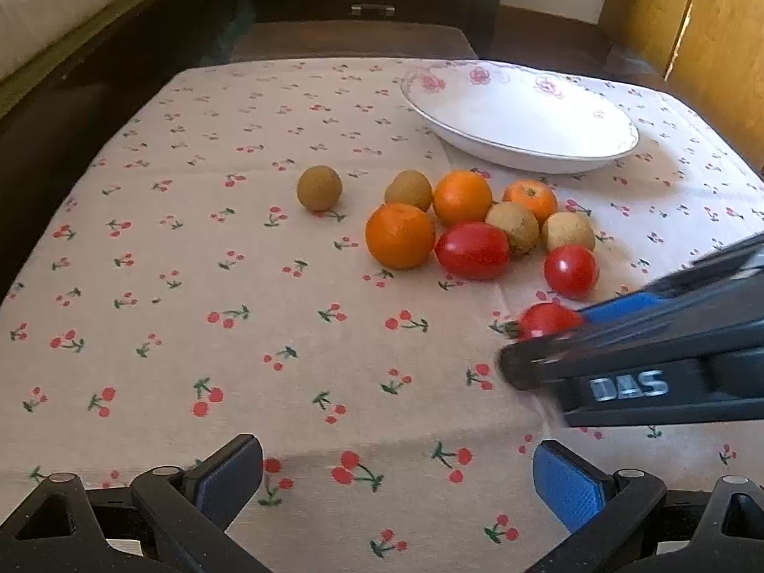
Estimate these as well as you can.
For the cherry-print cloth at <181, 310> to end up at the orange at <400, 232>, does it shift right or left?
A: left
B: right
B
So in this shot, is the oval tomato at <471, 249> right or left of the cherry-print cloth at <181, 310>?
A: right
B: left
A
Does the orange at <400, 232> measure less than 6cm in width?
A: No
B: Yes
B
Is the oval tomato at <471, 249> too wide to fit in the gripper, which opens to 5cm?
A: Yes
B: No
B
